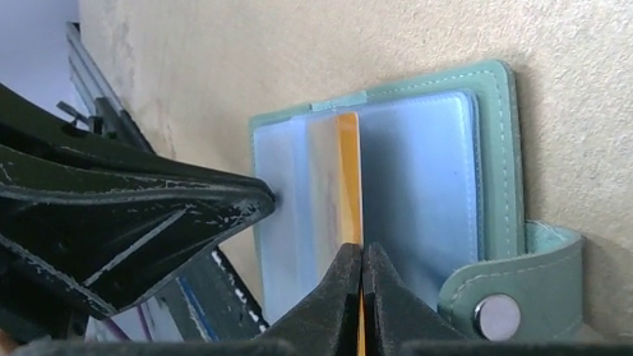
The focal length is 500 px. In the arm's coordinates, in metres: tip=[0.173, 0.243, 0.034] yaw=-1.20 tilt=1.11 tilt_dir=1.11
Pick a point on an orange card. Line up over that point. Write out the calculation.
Orange card: at (349, 174)
Spot straight below the gripper: (401, 244)
Offset right in the image ≈ -0.012 m
Offset up in the image ≈ 0.023 m
Image right, in the arm's axes = (cos(yaw), sin(yaw)) = (cos(-1.20), sin(-1.20)) = (0.362, -0.932)
Image up, in the arm's axes = (-sin(yaw), cos(yaw)) = (0.932, 0.362)
Move = offset right · image right + offset up · image up = -0.012 · (0.362, -0.932) + 0.023 · (0.932, 0.362) = (0.017, 0.020) m
Goal = tip + move = (0.173, 0.243) + (0.017, 0.020) = (0.190, 0.263) m
Length of the move = √(0.017² + 0.020²) = 0.026 m
Already lined up (within 0.02 m)? 0.026 ≥ 0.02, so no
